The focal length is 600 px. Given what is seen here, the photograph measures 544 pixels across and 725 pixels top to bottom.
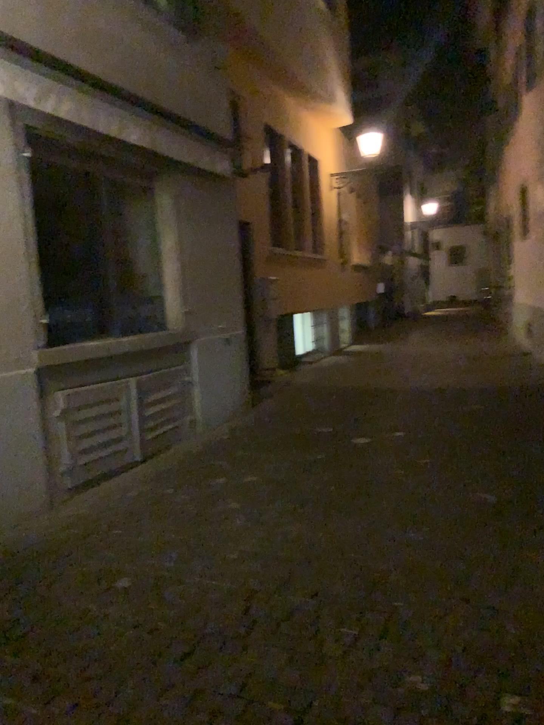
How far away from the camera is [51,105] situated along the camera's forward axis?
13.6 ft

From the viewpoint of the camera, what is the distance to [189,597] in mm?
3021

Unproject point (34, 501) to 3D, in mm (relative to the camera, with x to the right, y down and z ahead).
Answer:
(-1641, 1018, 4184)

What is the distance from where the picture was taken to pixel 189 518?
13.2ft

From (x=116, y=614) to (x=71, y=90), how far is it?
3503mm

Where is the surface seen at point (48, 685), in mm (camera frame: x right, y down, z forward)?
(-879, 1307, 2383)

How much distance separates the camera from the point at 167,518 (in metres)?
4.04

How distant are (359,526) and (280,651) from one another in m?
1.41

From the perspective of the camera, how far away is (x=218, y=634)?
8.85 feet

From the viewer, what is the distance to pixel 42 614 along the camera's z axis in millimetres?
2881

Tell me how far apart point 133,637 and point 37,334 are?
96.0 inches

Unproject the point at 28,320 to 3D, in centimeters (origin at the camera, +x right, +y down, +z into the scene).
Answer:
(-170, -24, 422)

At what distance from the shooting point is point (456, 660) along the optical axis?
2490 millimetres

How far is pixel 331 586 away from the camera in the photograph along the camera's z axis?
123 inches

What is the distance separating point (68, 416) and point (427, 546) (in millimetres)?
2781

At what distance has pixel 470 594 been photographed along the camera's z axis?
3006mm

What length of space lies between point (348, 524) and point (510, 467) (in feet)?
5.39

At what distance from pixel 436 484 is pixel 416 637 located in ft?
6.61
